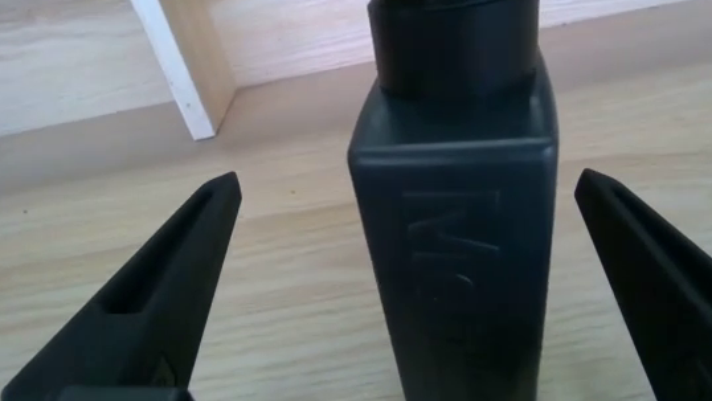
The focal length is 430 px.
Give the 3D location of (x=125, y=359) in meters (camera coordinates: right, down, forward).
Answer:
(-0.035, 0.025, 0.069)

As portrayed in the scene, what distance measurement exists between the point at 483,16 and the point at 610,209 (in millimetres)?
60

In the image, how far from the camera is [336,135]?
0.996 feet

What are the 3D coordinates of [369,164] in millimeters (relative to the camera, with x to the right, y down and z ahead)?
(2, -5, 66)

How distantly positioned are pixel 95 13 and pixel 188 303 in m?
0.39

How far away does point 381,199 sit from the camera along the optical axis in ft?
0.22

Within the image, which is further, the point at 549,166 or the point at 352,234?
the point at 352,234

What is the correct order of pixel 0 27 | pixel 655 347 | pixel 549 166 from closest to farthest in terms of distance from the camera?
pixel 549 166
pixel 655 347
pixel 0 27

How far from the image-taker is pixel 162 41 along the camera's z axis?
30.3cm

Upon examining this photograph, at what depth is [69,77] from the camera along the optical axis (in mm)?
413

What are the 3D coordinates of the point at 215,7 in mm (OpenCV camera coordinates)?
(-122, -168, 385)

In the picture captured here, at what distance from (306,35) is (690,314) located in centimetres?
38.3

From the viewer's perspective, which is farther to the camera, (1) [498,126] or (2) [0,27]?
(2) [0,27]

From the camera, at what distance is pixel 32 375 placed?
0.07m

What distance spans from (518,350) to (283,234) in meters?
0.16

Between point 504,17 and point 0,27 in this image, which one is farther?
point 0,27

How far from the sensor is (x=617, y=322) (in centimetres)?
14.6

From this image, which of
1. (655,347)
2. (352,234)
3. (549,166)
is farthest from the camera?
(352,234)

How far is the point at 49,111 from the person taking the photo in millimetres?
432

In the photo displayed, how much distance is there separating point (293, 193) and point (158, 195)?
95mm

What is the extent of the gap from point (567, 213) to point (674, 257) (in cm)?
11.7

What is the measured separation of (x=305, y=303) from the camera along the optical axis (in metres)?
0.18

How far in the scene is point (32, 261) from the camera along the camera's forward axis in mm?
252
